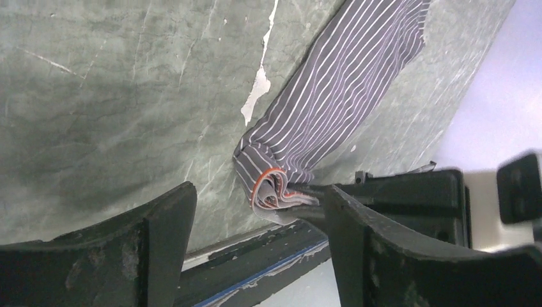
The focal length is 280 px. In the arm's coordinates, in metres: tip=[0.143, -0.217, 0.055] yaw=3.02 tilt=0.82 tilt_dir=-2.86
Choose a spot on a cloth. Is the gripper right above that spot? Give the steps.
Cloth: pixel (369, 41)
Where the gripper would land: (210, 153)
Offset right in the picture: about 0.138 m
Offset up in the picture: about 0.052 m
Picture right, in the arm's axes = (cos(yaw), sin(yaw)) = (cos(3.02), sin(3.02)) = (-0.993, 0.121)
Picture up, in the arm's axes = (-sin(yaw), cos(yaw)) = (-0.121, -0.993)
Move = offset right * picture right + offset up * picture up = 0.138 * (-0.993, 0.121) + 0.052 * (-0.121, -0.993) = (-0.143, -0.035) m
Goal = tip + move = (0.143, -0.217) + (-0.143, -0.035) = (0.000, -0.252) m
Distance to move = sqrt((-0.143)^2 + (-0.035)^2) = 0.147 m
Lined up (within 0.02 m)? 0.147 >= 0.02, so no
